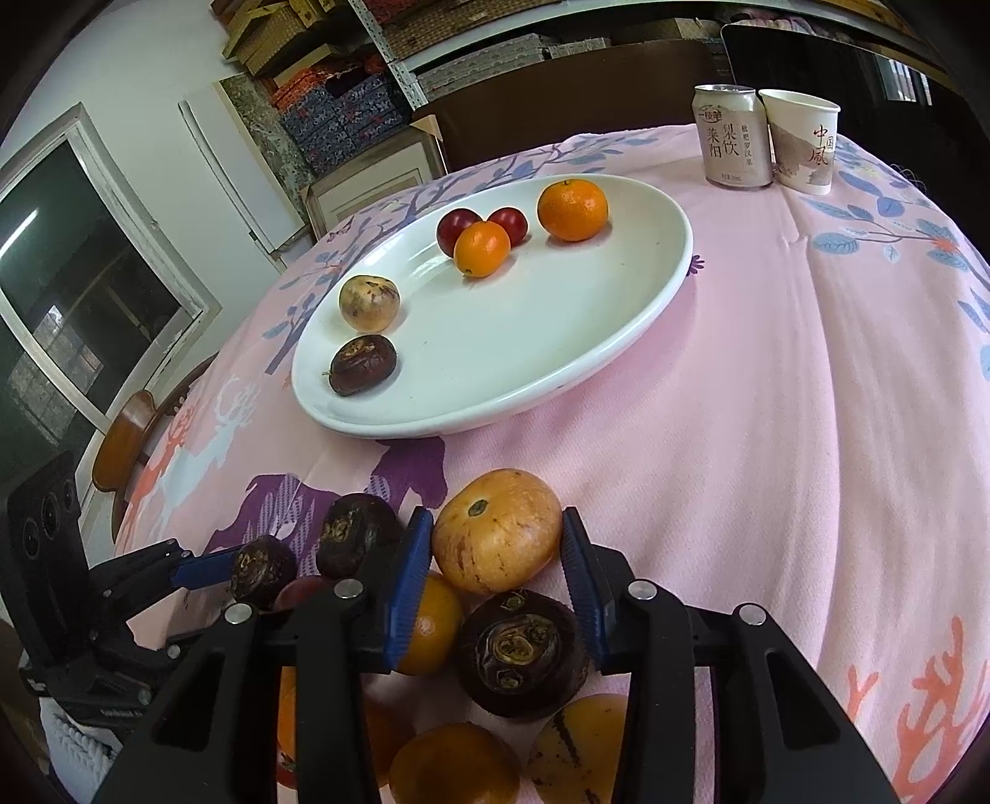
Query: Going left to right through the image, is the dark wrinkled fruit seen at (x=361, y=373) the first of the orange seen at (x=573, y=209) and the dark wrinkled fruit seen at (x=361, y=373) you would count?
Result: yes
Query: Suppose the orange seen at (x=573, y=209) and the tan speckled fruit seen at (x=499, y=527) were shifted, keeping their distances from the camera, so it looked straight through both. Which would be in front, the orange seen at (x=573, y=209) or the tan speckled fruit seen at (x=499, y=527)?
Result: the tan speckled fruit
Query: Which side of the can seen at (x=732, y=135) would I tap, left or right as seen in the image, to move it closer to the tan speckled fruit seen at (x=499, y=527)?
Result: right
